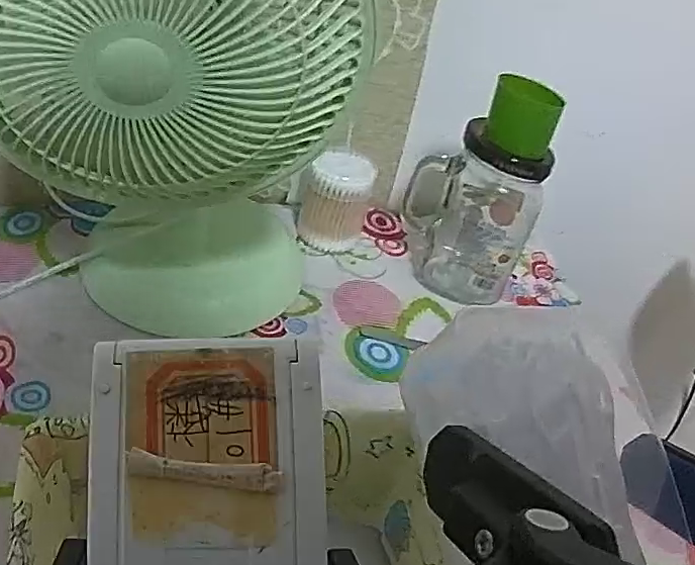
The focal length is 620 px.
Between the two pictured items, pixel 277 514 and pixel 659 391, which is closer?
pixel 277 514

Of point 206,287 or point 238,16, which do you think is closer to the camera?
point 238,16

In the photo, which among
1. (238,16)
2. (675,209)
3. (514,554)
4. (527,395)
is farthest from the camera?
(675,209)

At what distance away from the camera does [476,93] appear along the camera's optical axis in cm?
56.4

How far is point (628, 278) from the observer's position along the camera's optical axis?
2.607 feet

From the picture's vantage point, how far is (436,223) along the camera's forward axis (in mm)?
500

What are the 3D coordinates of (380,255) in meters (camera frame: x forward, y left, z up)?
(0.548, -0.029, 0.024)

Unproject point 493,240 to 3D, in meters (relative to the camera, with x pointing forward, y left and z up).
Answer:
(0.477, -0.114, 0.035)

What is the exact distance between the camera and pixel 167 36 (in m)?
0.246

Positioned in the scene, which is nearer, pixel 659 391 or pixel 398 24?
pixel 398 24

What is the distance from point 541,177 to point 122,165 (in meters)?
0.301

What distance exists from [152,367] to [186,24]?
0.617 ft

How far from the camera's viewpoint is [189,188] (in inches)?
12.75

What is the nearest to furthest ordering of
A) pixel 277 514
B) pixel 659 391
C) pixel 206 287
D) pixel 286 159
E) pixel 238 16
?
pixel 277 514
pixel 238 16
pixel 286 159
pixel 206 287
pixel 659 391

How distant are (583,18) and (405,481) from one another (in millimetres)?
469

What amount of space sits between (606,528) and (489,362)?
0.065m

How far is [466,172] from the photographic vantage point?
465mm

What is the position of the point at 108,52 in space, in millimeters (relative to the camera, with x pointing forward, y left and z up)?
(246, 98, 105)

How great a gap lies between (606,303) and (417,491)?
2.049ft

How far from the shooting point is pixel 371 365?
44.3 cm

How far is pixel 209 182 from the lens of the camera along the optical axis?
0.324m

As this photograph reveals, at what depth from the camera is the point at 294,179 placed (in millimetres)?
545

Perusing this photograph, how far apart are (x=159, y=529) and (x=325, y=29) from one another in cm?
23.7
